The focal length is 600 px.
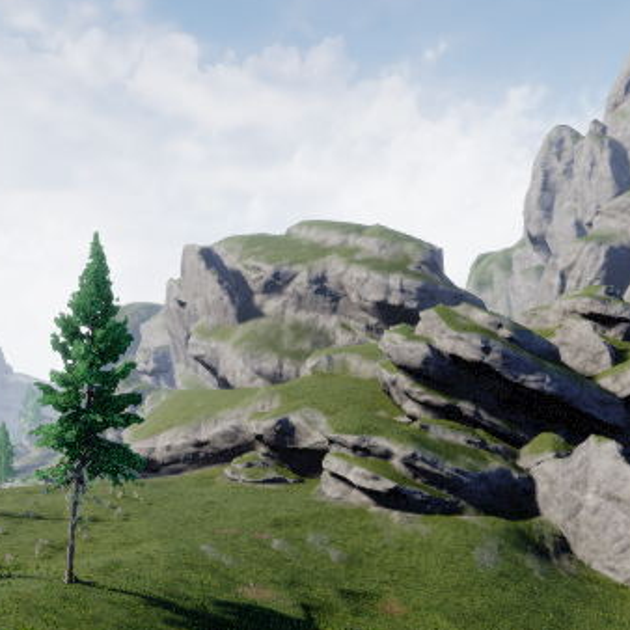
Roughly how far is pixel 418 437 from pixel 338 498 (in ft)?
25.0

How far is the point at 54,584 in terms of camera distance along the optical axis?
2388 cm

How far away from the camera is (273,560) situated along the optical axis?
1308 inches

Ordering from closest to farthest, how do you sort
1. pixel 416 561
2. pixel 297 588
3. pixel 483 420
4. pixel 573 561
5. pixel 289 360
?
1. pixel 297 588
2. pixel 416 561
3. pixel 573 561
4. pixel 483 420
5. pixel 289 360

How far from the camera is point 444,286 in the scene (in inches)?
2979

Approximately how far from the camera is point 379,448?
45223mm

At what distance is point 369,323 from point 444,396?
87.0 feet

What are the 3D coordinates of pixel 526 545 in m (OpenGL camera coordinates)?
(13.60, -15.27, -40.74)

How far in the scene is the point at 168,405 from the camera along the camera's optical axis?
6461cm

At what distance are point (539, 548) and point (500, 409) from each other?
11.9 metres

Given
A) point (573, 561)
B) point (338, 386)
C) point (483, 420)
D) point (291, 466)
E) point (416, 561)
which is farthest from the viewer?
point (338, 386)

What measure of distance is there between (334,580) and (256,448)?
23990mm

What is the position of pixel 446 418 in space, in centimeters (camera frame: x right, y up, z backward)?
(1047, -870, -5043)

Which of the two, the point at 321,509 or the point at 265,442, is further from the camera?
the point at 265,442

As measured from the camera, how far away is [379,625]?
95.3 feet

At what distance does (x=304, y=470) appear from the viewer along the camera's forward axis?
52958mm

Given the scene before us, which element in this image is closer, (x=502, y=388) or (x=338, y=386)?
(x=502, y=388)

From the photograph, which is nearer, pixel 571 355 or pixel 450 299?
pixel 571 355

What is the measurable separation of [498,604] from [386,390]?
73.8ft

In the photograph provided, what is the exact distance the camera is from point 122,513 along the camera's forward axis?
1502 inches

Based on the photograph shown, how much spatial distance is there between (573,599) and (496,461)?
11409mm

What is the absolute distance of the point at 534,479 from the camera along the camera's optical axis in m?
45.9

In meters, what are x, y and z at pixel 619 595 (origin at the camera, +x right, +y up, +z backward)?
(18.01, -17.01, -37.91)
